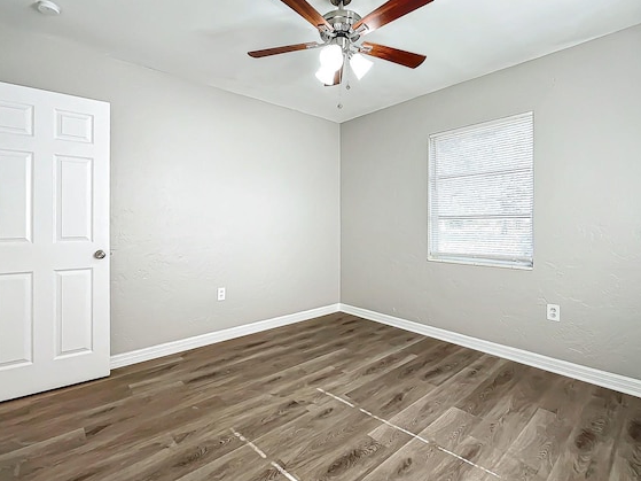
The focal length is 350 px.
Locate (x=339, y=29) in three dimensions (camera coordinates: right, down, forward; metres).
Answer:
(0.12, -1.31, 2.17)

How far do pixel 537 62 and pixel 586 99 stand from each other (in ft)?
1.69

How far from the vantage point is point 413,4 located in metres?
1.75

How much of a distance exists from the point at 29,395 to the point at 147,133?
2.16 metres

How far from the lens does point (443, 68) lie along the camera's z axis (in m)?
3.10

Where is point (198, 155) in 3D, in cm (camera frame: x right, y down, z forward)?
(-118, -82, 339)

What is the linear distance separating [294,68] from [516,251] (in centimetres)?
254

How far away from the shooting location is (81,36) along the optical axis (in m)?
2.55

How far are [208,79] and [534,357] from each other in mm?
3806

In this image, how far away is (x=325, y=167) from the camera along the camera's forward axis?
14.9 feet

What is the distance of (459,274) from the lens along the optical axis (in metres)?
3.49

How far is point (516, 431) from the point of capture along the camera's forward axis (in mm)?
2070

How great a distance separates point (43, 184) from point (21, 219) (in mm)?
277

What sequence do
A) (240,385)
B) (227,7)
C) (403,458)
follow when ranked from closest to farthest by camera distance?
(403,458), (227,7), (240,385)

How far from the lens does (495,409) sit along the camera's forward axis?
2312 millimetres

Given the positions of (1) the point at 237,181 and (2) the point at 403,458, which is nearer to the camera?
(2) the point at 403,458

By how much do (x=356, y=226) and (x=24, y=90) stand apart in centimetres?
339

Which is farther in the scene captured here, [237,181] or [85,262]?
[237,181]

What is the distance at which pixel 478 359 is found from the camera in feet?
10.2

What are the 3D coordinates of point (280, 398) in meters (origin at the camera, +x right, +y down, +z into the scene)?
(-0.28, 1.08, 2.43)

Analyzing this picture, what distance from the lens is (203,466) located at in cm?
176

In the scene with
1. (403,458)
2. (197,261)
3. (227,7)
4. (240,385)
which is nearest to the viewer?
(403,458)

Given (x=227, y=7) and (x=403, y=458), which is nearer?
(x=403, y=458)
